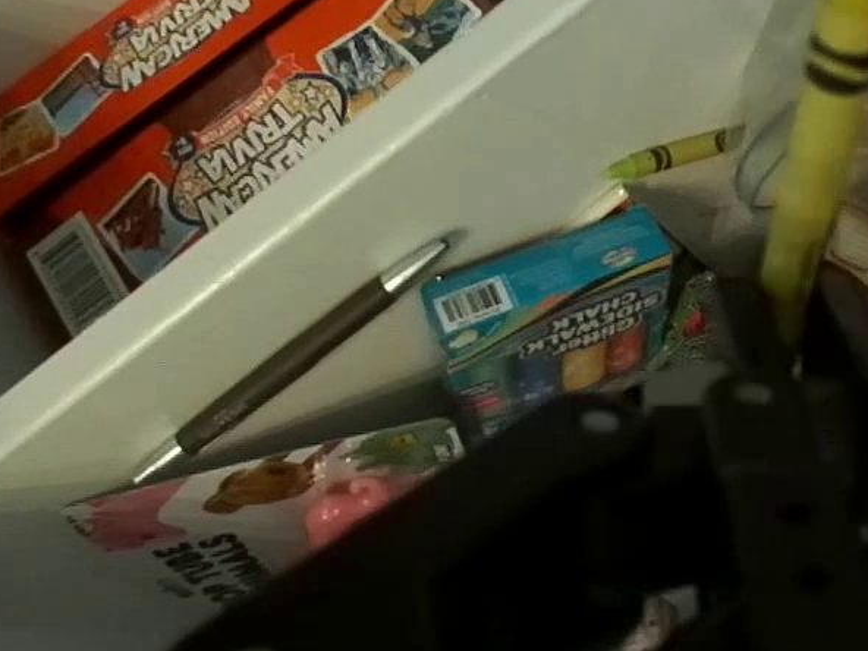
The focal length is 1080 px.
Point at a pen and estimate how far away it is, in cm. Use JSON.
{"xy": [304, 364], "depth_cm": 35.9}
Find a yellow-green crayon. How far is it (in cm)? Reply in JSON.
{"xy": [675, 154], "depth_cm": 38.2}
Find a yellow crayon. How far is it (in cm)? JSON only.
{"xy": [839, 53], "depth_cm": 13.2}
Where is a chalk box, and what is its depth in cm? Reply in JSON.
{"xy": [553, 305], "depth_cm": 37.0}
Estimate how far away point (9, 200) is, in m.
0.53
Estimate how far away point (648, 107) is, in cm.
36.3
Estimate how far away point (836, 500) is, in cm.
10.0
